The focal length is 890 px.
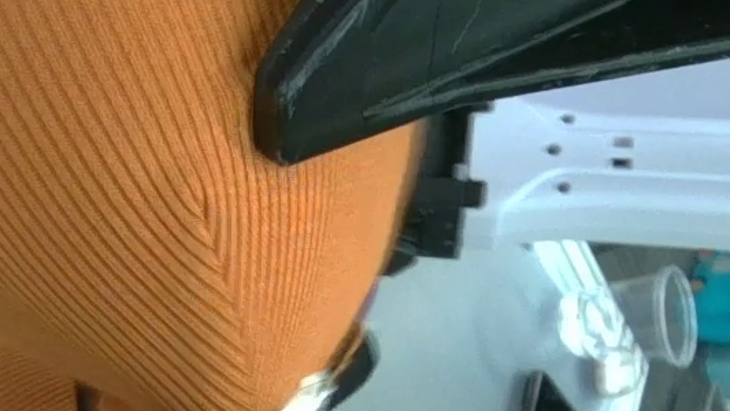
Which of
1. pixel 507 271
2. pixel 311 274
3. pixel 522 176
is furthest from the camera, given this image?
pixel 507 271

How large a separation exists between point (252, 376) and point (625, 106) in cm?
35.2

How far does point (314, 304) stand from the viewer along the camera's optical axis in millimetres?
132

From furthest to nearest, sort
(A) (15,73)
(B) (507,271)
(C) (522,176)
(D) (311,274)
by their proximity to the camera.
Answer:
(B) (507,271)
(C) (522,176)
(D) (311,274)
(A) (15,73)

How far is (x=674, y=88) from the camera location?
18.13 inches

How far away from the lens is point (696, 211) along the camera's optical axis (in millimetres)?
408

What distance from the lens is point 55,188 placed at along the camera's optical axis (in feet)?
0.363

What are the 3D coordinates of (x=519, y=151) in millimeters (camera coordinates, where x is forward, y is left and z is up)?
(424, -68, 23)

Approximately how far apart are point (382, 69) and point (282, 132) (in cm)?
1.5

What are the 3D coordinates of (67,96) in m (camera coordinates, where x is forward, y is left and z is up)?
(0.109, 0.037, 0.014)

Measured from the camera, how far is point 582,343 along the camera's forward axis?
876mm

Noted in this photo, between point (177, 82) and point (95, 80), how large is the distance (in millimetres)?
10

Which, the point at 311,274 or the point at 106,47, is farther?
the point at 311,274

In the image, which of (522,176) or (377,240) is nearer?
(377,240)

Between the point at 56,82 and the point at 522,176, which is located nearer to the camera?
the point at 56,82

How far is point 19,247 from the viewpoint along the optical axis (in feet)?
0.373

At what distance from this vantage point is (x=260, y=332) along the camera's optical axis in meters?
0.122

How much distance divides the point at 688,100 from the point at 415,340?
263mm

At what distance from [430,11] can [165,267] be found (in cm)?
4.6

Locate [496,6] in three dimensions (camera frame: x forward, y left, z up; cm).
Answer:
(12.0, -1.6, 2.5)

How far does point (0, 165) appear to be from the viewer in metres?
0.110

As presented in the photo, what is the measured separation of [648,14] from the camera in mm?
137
